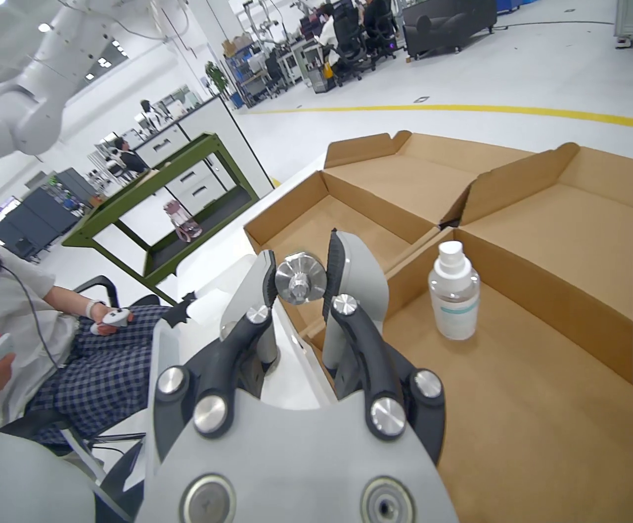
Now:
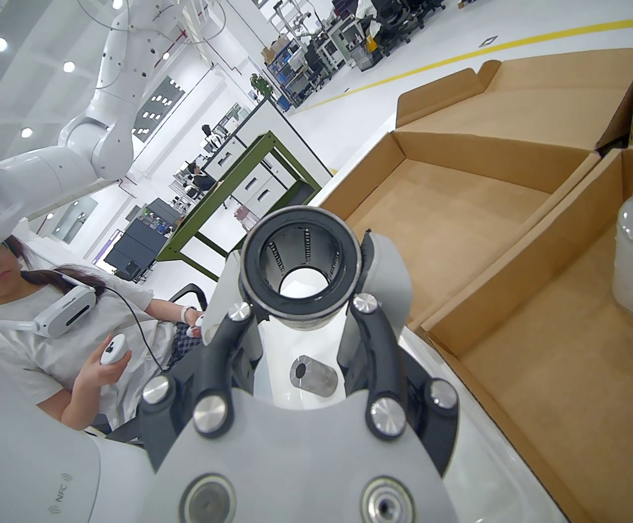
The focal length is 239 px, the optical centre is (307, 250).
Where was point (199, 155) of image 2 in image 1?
[131, 129]
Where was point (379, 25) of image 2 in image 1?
[337, 56]
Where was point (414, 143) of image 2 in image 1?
[335, 185]
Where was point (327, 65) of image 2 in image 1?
[285, 77]
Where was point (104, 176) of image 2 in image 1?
[22, 150]
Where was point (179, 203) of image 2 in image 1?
[96, 178]
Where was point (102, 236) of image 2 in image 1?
out of view
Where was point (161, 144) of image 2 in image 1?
[87, 108]
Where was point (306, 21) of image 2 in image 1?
[273, 28]
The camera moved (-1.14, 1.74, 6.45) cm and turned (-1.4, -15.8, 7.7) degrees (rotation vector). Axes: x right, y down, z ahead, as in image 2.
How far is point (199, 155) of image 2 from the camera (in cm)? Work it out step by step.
Same point in image 1: (131, 129)
Lens distortion: small
Corrected for the turn = (131, 129) rotated by (1.4, 15.8, -7.7) degrees = (204, 157)
Shift in x = 204 - 199 = 5 px, too small to triangulate
Depth by eye ≈ 556.1 cm
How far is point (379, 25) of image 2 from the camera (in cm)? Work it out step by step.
Same point in image 1: (337, 56)
Lens distortion: too large to triangulate
Depth by eye ≈ 322.7 cm
